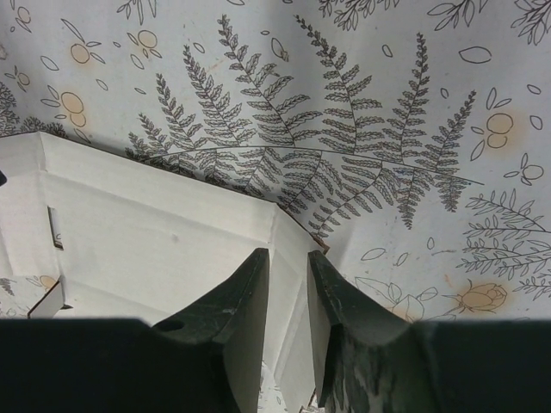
<question>What depth does the camera see point (232, 192) at?</question>
<answer>17.6 centimetres.</answer>
<question>What depth does the camera see the box at pixel (153, 232) at?</question>
<answer>20.0 centimetres.</answer>
<question>What depth does the camera see point (167, 294) at?</question>
<answer>22.1 centimetres.</answer>
<question>What depth does the camera see point (504, 264) at?</question>
<answer>16.0 centimetres.</answer>
